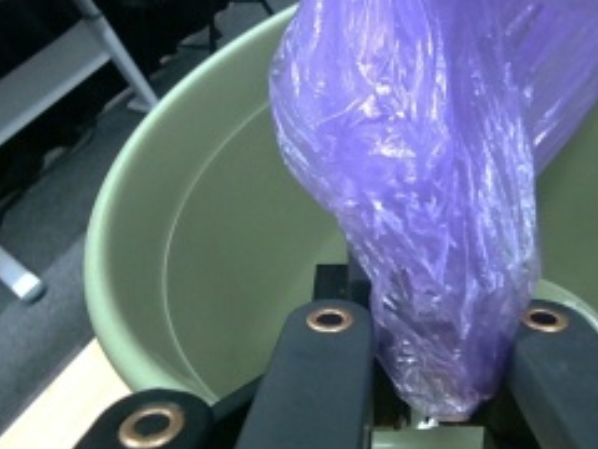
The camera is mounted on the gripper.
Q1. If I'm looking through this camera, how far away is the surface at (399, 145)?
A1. ~9.2 centimeters

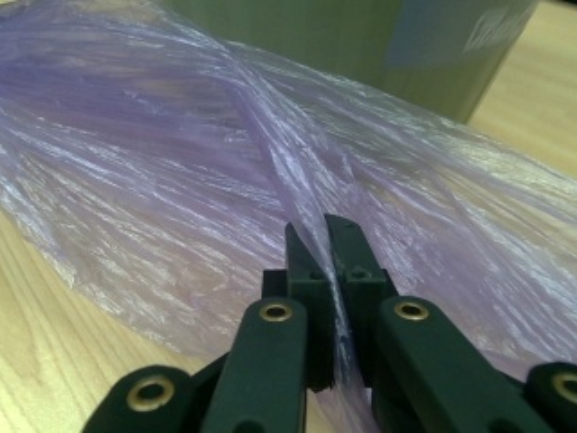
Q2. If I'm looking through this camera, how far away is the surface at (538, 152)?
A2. ~21.6 centimeters

